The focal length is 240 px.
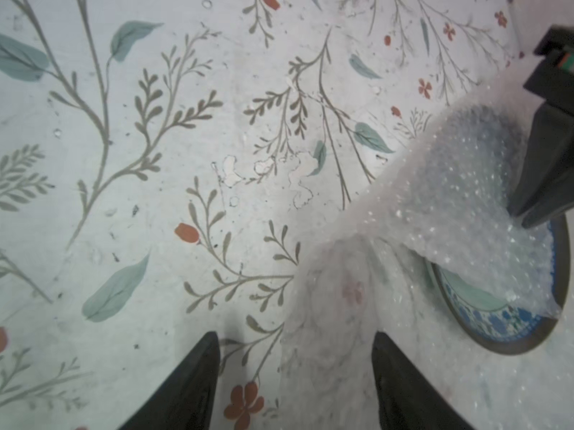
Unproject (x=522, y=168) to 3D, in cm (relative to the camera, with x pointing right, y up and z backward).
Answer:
(16.0, 2.9, -15.6)

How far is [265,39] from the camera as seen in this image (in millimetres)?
138

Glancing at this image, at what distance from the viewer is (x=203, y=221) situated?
4.59 inches

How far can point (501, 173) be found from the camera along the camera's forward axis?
0.543 ft

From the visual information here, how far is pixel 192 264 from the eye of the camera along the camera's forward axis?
0.113 metres

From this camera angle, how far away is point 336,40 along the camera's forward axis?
154 millimetres

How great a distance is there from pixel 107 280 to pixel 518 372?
265 mm

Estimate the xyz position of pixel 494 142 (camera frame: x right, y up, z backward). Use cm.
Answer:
(14.7, 4.8, -16.4)

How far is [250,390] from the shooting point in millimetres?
115

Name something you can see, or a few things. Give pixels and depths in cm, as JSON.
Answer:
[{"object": "plate", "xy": [506, 323], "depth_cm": 16.0}]

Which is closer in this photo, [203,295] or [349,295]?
[203,295]

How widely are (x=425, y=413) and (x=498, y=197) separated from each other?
16.4cm

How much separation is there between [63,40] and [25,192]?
0.209ft

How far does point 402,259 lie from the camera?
0.150 m

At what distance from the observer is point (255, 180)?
0.415ft

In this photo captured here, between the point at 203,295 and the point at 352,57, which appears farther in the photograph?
the point at 352,57

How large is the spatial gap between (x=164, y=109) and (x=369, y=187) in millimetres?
119

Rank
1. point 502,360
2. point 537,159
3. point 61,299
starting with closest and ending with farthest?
point 61,299 → point 537,159 → point 502,360
